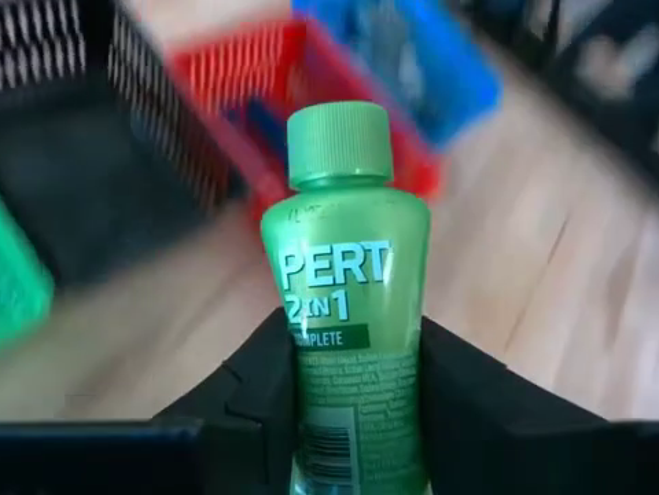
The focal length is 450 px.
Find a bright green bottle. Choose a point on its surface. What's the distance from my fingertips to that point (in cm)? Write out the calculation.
Where the fingertips would meet: pixel (351, 329), depth ~ 11.0 cm
Bright green bottle: pixel (343, 233), depth ~ 8.1 cm
Forward = object depth - fingertip depth = 8.1 - 11.0 = -2.9 cm
Right of the fingertips ~ -0.4 cm
Down from the fingertips ~ -2.2 cm
Straight-line distance = sqrt(forward**2 + right**2 + down**2) = sqrt((-2.9)**2 + (-0.4)**2 + (-2.2)**2) = 3.7 cm
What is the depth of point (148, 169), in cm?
28.9
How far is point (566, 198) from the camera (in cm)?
47.7
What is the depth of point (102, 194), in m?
0.27
